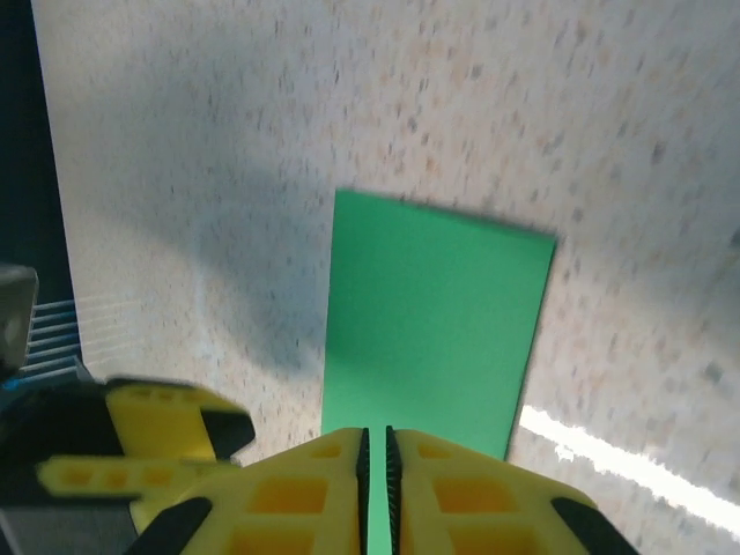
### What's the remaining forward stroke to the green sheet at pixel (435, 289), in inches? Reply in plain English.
The remaining forward travel before the fingers are even with the green sheet at pixel (435, 289) is 2.9 in.

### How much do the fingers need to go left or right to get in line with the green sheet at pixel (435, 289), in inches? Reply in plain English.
The TCP must translate sideways to align with the green sheet at pixel (435, 289), by 0.8 in right.

